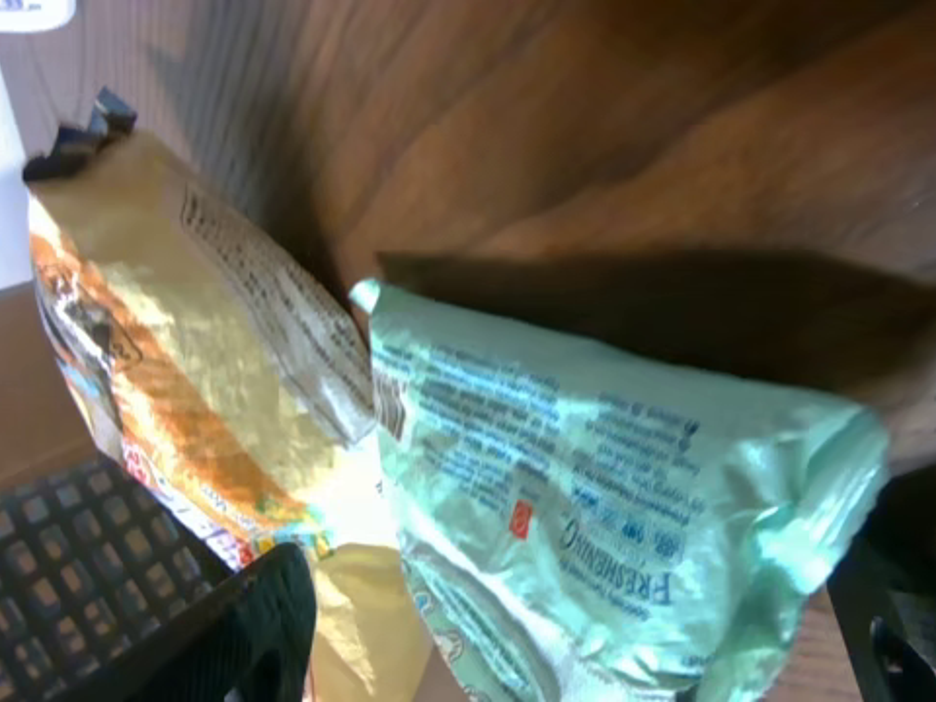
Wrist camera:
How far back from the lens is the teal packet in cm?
about 8.0 cm
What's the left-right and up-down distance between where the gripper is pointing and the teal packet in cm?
1.0 cm right / 2.1 cm up
